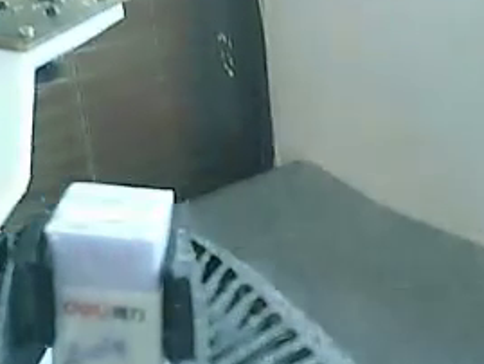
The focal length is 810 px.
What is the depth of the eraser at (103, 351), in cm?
11.8
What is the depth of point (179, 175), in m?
0.80
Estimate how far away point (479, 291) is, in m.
0.56
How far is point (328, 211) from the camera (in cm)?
70.7
